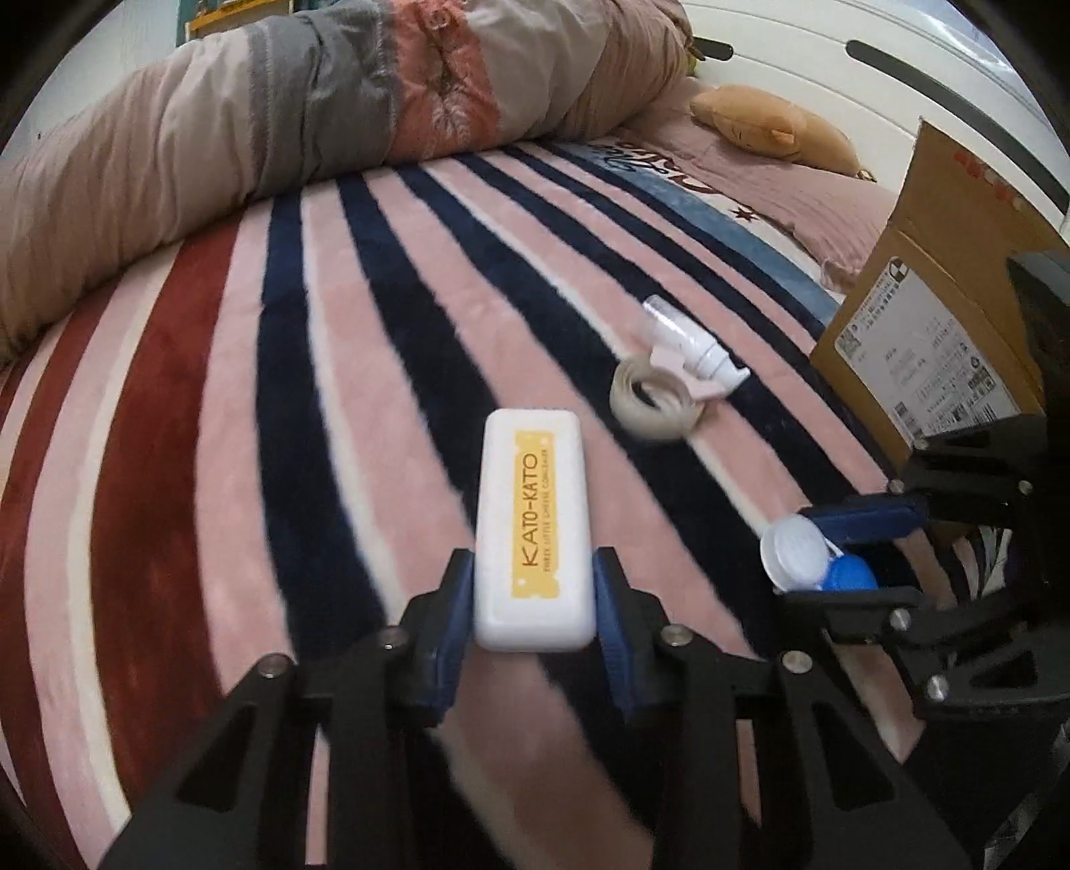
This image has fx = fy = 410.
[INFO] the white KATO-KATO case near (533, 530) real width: 3.4 cm
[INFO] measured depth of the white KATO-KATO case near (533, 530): 11.9 cm
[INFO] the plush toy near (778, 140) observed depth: 31.2 cm
